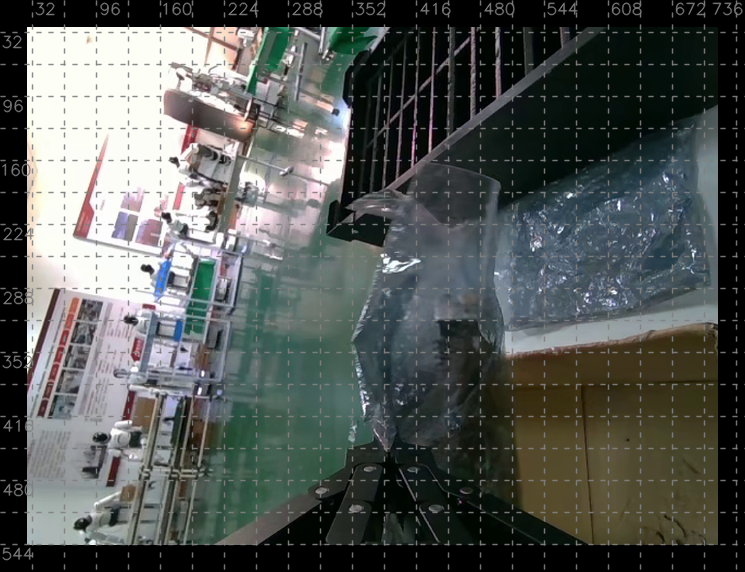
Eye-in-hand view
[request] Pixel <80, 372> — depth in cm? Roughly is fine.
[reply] Pixel <80, 372> sits 646 cm from the camera.
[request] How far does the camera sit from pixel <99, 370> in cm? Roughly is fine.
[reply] The depth of pixel <99, 370> is 656 cm.
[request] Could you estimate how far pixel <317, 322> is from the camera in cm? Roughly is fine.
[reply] Looking through the camera, pixel <317, 322> is about 360 cm away.
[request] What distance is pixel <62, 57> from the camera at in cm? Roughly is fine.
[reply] In camera coordinates, pixel <62, 57> has a depth of 663 cm.
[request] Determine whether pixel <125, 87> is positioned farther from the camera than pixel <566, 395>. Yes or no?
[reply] yes
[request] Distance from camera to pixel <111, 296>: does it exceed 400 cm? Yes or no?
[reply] yes
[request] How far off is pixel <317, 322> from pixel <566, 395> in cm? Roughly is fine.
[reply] The estimated distance from pixel <317, 322> to pixel <566, 395> is 324 cm.
